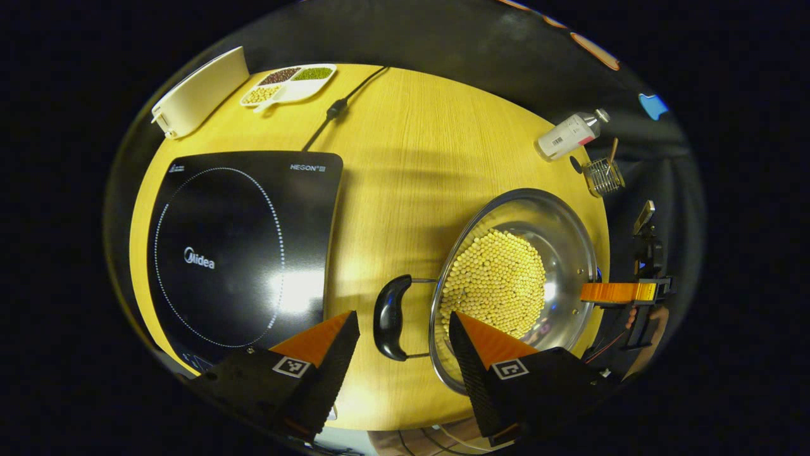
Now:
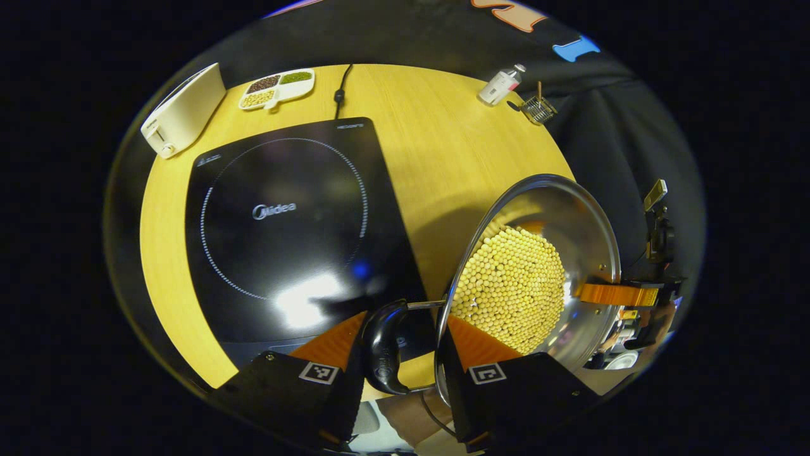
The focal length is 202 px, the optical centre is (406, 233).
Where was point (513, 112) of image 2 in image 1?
[573, 173]
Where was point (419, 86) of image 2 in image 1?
[461, 112]
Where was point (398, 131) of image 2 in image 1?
[393, 175]
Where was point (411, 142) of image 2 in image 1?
[403, 197]
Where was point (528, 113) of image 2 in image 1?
[590, 179]
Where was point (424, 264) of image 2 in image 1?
hidden
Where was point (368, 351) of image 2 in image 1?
on the gripper
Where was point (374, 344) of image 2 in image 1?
on the gripper
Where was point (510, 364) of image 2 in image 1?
on the gripper
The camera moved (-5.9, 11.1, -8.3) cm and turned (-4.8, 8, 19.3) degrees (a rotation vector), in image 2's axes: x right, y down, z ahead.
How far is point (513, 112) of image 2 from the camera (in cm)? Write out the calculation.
Match in image 1: (573, 173)
Lens distortion: too large to triangulate
Depth by eye ≈ 43.4 cm
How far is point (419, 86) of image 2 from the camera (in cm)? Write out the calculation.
Match in image 1: (461, 112)
Lens distortion: too large to triangulate
Depth by eye ≈ 33.8 cm
